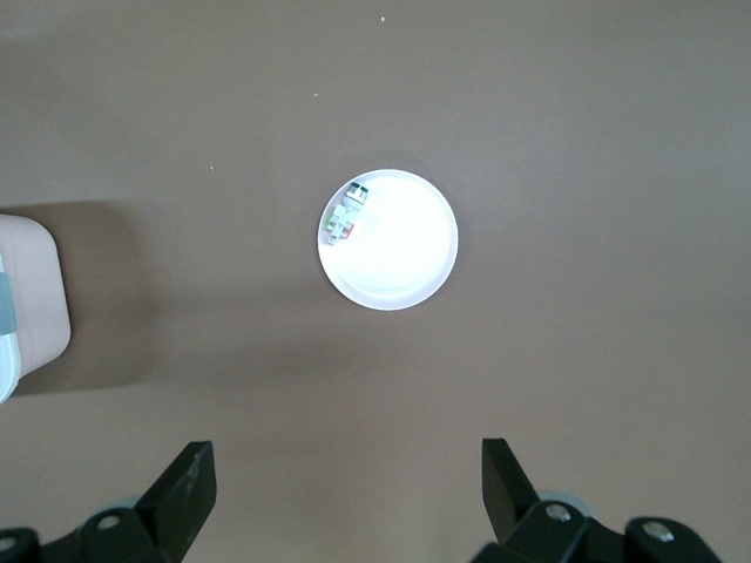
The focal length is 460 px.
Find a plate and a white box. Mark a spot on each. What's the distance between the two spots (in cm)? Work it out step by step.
Plate: pixel (397, 257), depth: about 61.2 cm
White box: pixel (35, 323), depth: about 53.1 cm
Offset in the image plane: about 43.8 cm
Depth offset = 61.2 - 53.1 = 8.1 cm
Total distance = sqrt(offset in the image plane^2 + depth offset^2) = sqrt(43.8^2 + 8.1^2) = 44.5 cm
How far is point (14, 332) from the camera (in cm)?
47.9
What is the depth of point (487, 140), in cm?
59.9
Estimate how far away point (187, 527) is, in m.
0.129
